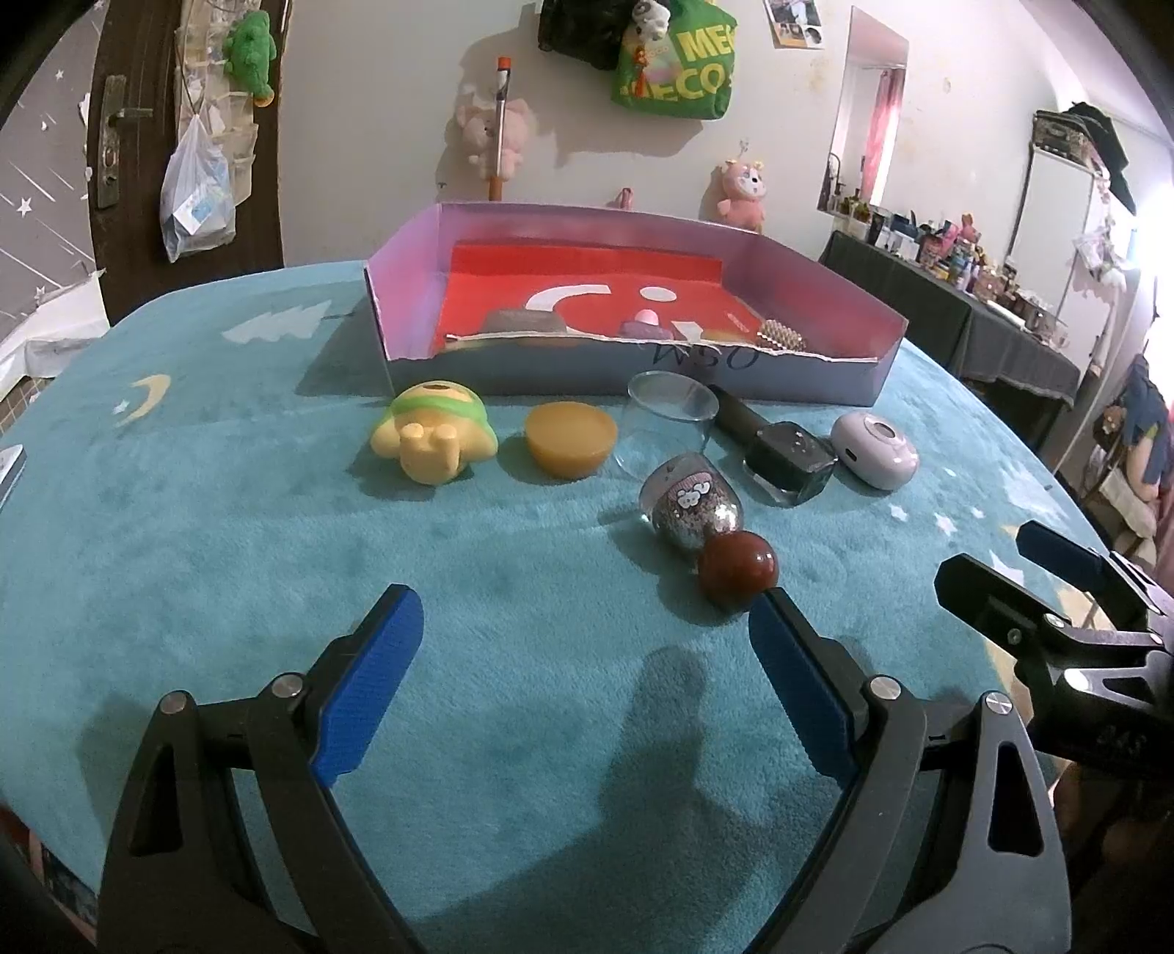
**Question:** Suppose a calibration error shifted a marker from the dark red ball at x=736, y=571 to the yellow-green toy at x=435, y=435. In which direction is the shift, right or left?
**Answer:** Left

**Question:** Suppose the image is mirrored so that its left and right trade places. Is the pale pink case at x=875, y=459 then on the left or right side?
**Answer:** Left

**Question:** If the arm picks up the dark square bottle at x=786, y=453 and sets it down on the amber puck at x=571, y=441, is its sideways motion in the image leftward?
**Answer:** Yes

**Question:** Would swinging the camera left bring the dark square bottle at x=786, y=453 closer to the middle of the image?
**Answer:** No

**Question:** From the camera's view, is it untrue that the glitter bottle at x=690, y=508 is not to the left of the yellow-green toy at x=435, y=435?
**Answer:** No

